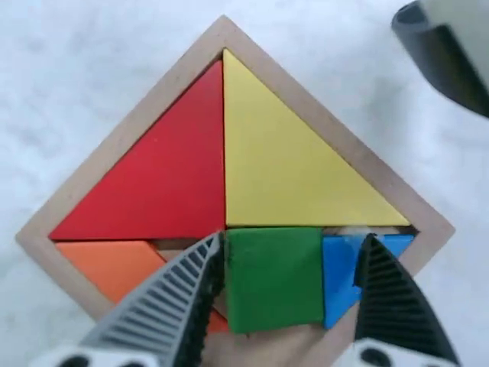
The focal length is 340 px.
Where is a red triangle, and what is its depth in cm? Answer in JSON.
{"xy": [163, 190], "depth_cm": 13.2}
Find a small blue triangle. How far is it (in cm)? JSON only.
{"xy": [340, 248], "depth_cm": 12.8}
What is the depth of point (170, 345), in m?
0.079
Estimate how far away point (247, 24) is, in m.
0.141
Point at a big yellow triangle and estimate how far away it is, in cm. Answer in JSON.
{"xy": [287, 179], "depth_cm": 13.0}
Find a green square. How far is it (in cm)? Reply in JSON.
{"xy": [273, 264], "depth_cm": 12.6}
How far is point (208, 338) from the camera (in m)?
0.137
